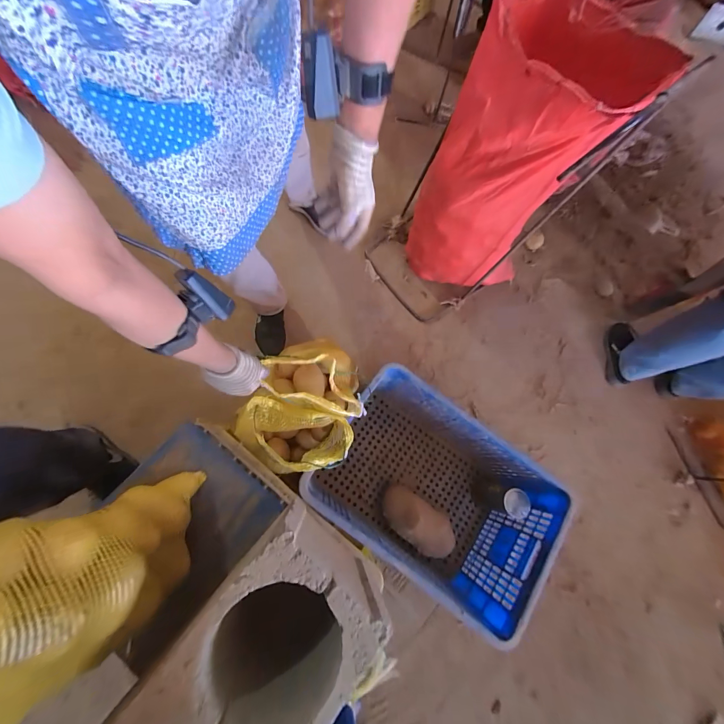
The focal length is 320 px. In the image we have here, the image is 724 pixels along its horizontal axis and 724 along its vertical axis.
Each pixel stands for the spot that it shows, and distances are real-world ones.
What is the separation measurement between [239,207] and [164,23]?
41.1 centimetres

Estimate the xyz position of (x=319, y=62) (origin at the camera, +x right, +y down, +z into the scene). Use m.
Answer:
(-0.043, -0.307, 0.330)

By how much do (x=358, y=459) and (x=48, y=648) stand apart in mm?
688

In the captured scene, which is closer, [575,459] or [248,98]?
[248,98]

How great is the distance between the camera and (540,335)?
1.119 meters

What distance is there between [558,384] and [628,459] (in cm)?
30.3

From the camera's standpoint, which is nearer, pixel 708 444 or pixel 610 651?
pixel 610 651

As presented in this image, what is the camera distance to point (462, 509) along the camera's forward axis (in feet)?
2.972

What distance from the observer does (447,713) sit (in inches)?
30.34

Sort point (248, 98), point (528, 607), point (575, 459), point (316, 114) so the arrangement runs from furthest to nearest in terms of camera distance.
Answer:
point (575, 459) → point (528, 607) → point (248, 98) → point (316, 114)

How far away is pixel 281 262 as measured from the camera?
105.2cm

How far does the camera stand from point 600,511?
0.966m

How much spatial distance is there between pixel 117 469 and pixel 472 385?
1001 millimetres

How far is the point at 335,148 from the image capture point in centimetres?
41.2

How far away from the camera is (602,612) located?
2.776ft

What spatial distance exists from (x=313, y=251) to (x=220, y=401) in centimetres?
56.9

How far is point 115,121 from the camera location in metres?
0.405

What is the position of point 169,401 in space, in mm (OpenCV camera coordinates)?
(-534, 110, 893)

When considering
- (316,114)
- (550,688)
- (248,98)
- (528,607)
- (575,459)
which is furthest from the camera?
(575,459)

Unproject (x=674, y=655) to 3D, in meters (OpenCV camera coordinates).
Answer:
(0.794, 0.745, 0.817)

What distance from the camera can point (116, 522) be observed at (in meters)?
0.391

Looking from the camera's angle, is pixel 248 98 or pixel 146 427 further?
pixel 146 427

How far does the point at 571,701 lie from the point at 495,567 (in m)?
0.374
